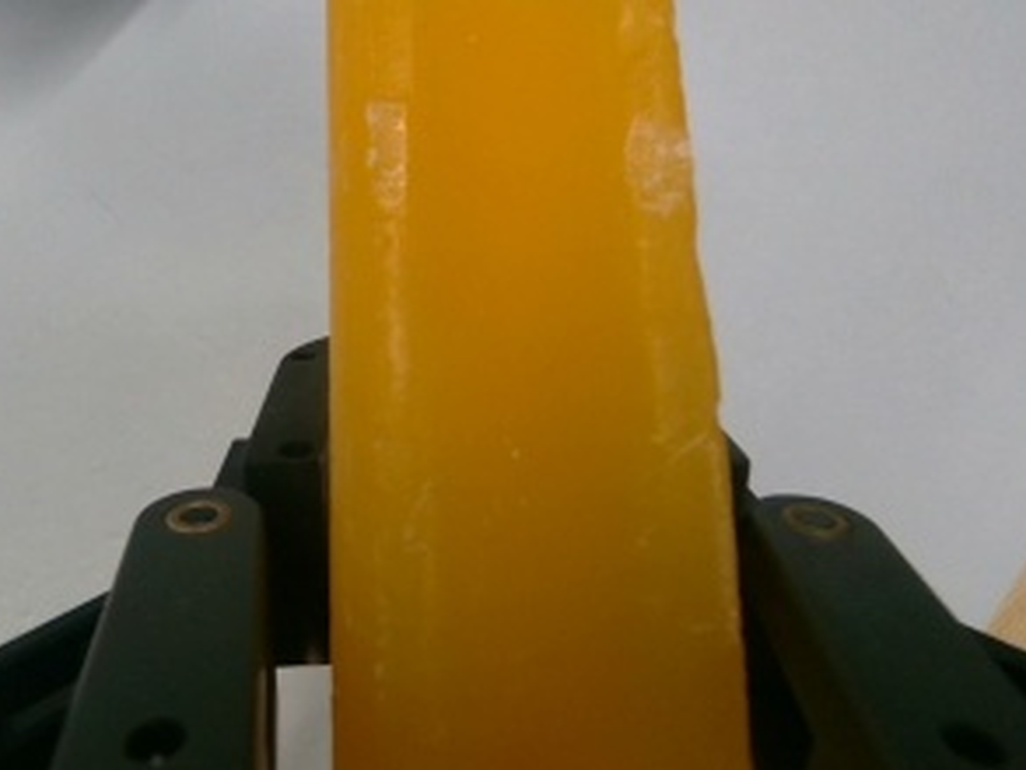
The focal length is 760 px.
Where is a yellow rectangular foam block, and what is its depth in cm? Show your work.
Location: (541, 670)
Edge pixels: (336, 420), (717, 418)
Span in the image = sqrt((717 - 336)^2 + (420 - 418)^2) = 381 px
True span: about 3.7 cm
Distance = focal length * true span / span in the image = 760 * 3.7 / 381 = 7.4 cm
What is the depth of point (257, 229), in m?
0.176
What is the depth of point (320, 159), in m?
0.180
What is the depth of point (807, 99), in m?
0.192
